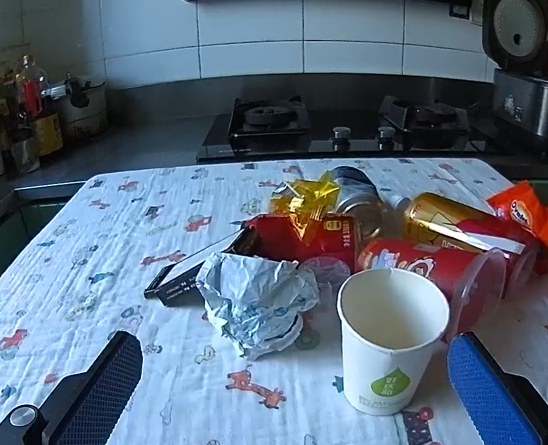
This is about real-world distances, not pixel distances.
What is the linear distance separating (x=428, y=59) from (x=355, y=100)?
0.29 metres

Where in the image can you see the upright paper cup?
(392, 340)

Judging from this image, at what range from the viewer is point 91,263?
0.42m

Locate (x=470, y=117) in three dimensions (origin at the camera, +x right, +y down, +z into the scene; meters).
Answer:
(0.626, -0.340, 1.070)

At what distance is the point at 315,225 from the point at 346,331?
14.1 cm

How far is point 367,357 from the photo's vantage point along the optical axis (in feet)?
0.64

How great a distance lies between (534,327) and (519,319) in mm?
17

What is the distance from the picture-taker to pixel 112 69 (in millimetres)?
1093

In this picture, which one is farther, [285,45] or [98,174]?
[285,45]

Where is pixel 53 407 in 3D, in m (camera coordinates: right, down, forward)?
(-0.051, 0.042, 0.069)

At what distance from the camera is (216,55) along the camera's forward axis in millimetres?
1093

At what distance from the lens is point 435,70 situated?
1114 mm

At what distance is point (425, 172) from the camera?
626 millimetres

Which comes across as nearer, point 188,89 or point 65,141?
point 65,141

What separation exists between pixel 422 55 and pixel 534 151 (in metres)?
0.50

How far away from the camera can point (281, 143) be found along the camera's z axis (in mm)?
842

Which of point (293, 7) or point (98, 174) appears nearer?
point (98, 174)

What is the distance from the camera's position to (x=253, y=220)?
0.36m
